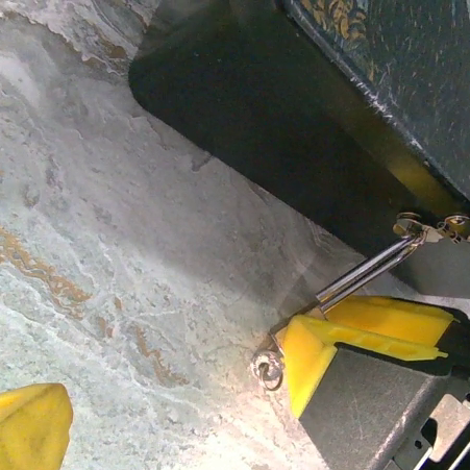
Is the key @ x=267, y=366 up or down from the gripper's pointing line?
down
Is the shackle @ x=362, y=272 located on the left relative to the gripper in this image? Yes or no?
No
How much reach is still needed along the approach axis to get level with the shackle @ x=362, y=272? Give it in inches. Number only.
3.9
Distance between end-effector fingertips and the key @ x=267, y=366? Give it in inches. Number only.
4.2
